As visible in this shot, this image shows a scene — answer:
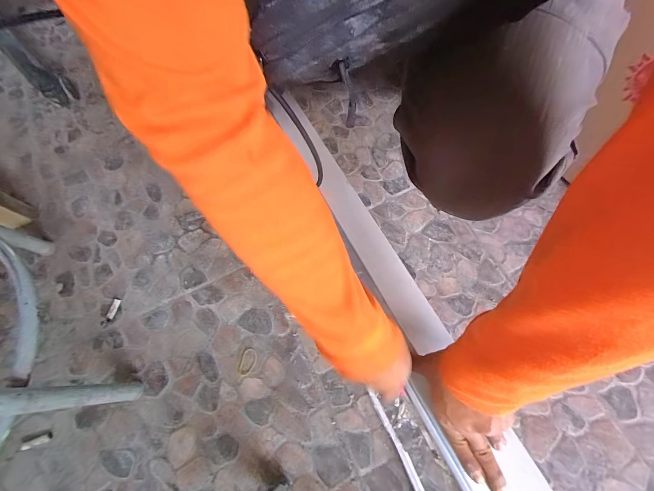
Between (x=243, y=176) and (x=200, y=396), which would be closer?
(x=243, y=176)

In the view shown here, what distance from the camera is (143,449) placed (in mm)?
396

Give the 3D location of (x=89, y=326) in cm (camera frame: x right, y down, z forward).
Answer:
(-36.2, 12.4, 45.2)

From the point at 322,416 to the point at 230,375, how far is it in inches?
5.61

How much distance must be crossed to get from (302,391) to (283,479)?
0.101m

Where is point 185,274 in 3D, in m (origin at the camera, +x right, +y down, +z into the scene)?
(-0.231, 0.048, 0.484)

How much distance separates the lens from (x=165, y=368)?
1.416 feet

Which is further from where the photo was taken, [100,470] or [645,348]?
[100,470]

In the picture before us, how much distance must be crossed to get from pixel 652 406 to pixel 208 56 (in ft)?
2.053

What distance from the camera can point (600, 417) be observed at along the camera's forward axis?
387 mm

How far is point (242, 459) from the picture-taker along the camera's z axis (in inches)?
15.28

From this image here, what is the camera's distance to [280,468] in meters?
0.382

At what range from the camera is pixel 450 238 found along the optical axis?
49.1 cm

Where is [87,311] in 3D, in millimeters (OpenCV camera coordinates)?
(-371, 103, 458)

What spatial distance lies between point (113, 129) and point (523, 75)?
2.312 feet

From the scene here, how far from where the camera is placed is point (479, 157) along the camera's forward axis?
0.772 ft

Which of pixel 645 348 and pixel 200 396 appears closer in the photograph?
pixel 645 348

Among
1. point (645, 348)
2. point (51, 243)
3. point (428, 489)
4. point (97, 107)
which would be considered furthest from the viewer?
point (97, 107)

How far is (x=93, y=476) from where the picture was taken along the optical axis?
1.261 ft

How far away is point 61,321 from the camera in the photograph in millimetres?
459

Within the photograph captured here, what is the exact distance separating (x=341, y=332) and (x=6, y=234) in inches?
21.39

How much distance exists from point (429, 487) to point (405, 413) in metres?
0.083

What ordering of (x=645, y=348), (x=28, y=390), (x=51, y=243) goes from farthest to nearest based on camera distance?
(x=51, y=243), (x=28, y=390), (x=645, y=348)
